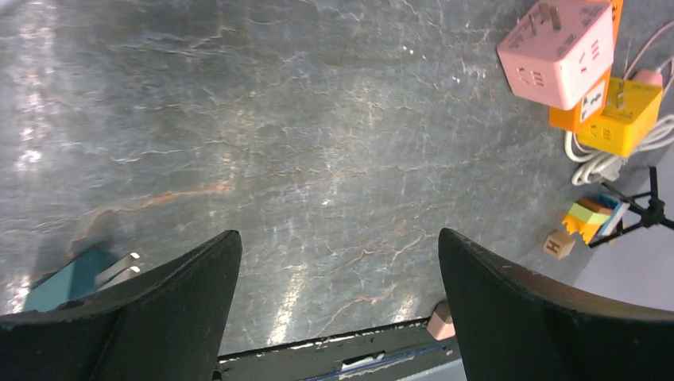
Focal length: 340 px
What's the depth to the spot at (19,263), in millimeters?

189

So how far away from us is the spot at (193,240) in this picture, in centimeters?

23.6

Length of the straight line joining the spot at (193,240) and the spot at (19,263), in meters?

0.090

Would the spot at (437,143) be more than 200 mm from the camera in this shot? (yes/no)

Yes.

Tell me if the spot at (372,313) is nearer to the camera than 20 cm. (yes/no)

No.

